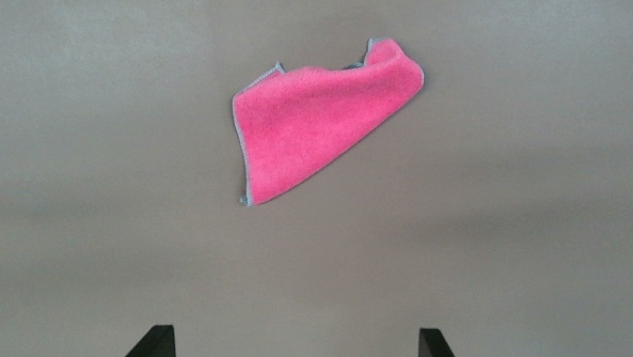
I want to touch the towel seen at (298, 119). How should I move, in my own frame, in inches? From the current fingertip position, the towel seen at (298, 119) is reached by moving 0.9 inches left, 4.0 inches up and 14.6 inches forward.
